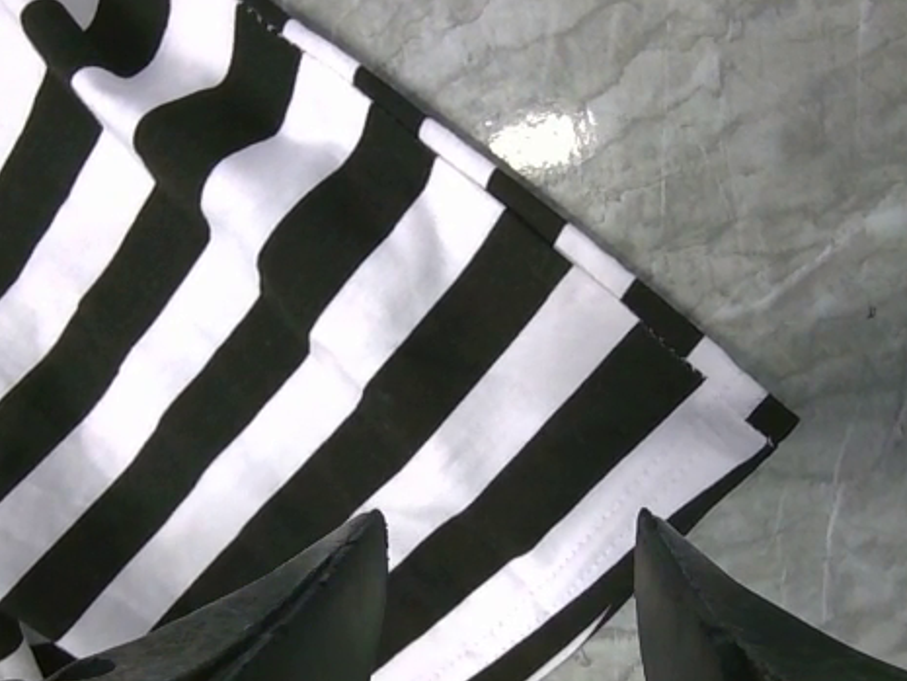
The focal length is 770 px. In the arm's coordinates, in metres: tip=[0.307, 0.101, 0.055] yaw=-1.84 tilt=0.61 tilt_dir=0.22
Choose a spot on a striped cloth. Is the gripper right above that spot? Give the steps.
Striped cloth: at (221, 305)
Spot straight below the gripper: (568, 457)
Gap right in the image ~ -0.096 m
Gap up in the image ~ 0.032 m
Image right, in the arm's axes = (cos(yaw), sin(yaw)) = (cos(-1.84), sin(-1.84)) = (-0.266, -0.964)
Image up, in the arm's axes = (-sin(yaw), cos(yaw)) = (0.964, -0.266)
Move = gap right * image right + gap up * image up = -0.096 * (-0.266, -0.964) + 0.032 * (0.964, -0.266) = (0.056, 0.084) m
Target = tip + move = (0.307, 0.101) + (0.056, 0.084) = (0.363, 0.185) m
Length of the move = sqrt(0.056**2 + 0.084**2) = 0.101 m
Lined up (within 0.02 m)? 0.101 >= 0.02, so no
